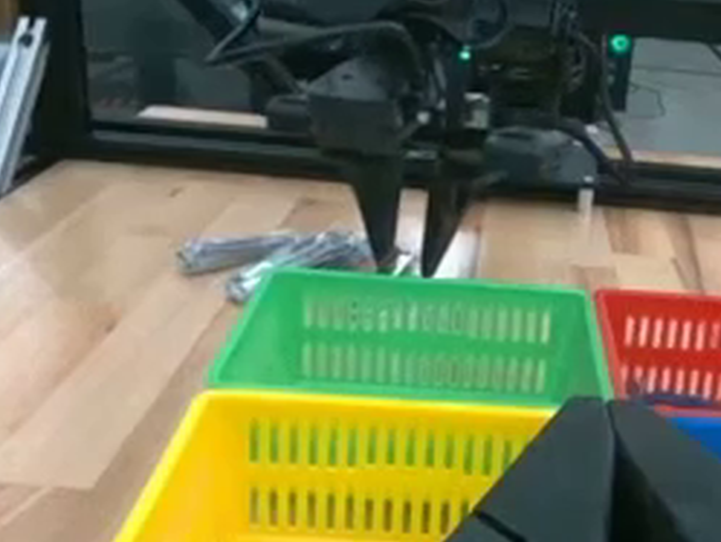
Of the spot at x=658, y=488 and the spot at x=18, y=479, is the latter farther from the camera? Yes
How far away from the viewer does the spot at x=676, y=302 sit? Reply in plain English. From the lens, the spot at x=676, y=302 is about 43.1cm away.
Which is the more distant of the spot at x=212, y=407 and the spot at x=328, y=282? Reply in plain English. As for the spot at x=212, y=407 and the spot at x=328, y=282, the farther away is the spot at x=328, y=282.
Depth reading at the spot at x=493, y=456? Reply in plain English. The spot at x=493, y=456 sits 33.9cm from the camera.
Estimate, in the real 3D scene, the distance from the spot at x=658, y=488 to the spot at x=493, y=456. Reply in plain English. Going straight from the spot at x=658, y=488 to the spot at x=493, y=456 covers 26.8cm.
